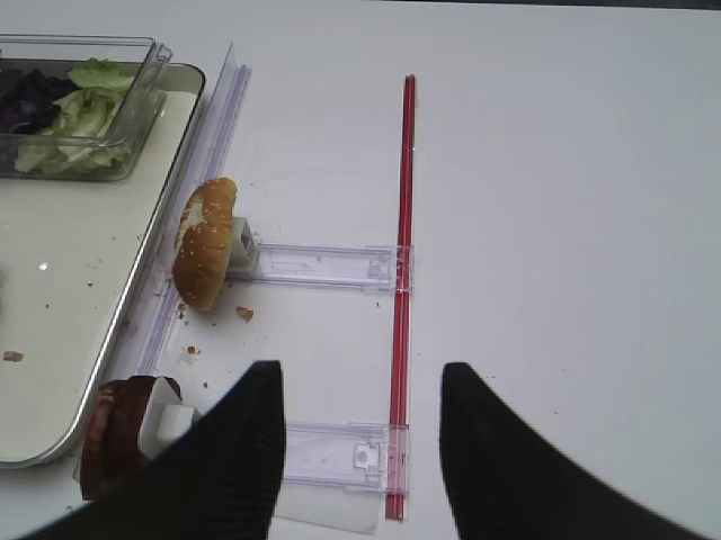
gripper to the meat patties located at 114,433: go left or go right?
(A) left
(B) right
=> (A) left
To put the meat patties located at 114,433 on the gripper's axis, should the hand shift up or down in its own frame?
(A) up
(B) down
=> (B) down
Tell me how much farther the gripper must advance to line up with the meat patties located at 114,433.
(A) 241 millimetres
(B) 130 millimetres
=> (B) 130 millimetres
